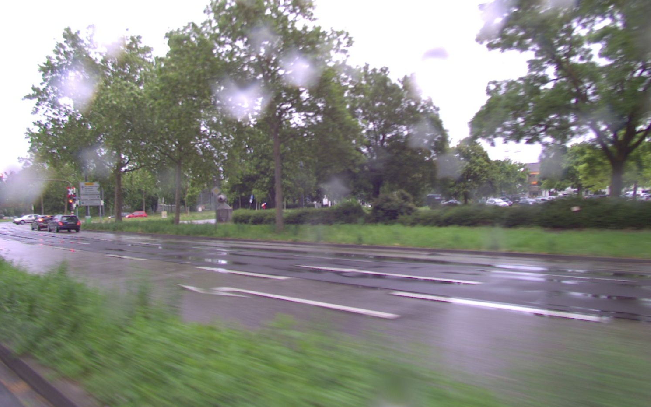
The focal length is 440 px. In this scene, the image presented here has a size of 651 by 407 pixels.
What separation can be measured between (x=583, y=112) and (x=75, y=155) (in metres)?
40.2

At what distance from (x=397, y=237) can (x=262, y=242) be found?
696 cm

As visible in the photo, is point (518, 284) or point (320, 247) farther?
point (320, 247)

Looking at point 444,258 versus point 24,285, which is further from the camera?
point 444,258

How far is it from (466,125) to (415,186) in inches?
497

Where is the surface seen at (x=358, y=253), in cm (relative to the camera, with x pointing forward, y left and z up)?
(1744, -130, -193)

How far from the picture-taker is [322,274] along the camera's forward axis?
384 inches

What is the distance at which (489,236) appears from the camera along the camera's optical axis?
51.1 ft

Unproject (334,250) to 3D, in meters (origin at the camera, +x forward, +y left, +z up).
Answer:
(18.30, -0.37, -1.93)

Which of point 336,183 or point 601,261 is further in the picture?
point 336,183

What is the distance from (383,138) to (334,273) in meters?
24.4

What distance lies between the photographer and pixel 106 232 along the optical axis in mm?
35881

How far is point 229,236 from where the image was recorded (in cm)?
2393

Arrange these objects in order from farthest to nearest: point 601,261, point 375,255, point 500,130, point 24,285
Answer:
point 500,130 → point 375,255 → point 601,261 → point 24,285

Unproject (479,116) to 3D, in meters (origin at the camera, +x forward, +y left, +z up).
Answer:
(22.34, -7.85, 4.30)

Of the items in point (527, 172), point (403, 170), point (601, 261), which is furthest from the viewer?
point (527, 172)

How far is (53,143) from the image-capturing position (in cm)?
3620

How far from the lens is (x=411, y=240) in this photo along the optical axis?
1628cm

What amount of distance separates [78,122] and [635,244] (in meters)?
42.7

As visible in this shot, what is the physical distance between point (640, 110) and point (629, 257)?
48.9 feet

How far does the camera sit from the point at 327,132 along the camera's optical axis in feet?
80.3

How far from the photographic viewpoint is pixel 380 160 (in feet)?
96.6

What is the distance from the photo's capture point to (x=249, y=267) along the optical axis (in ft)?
37.8
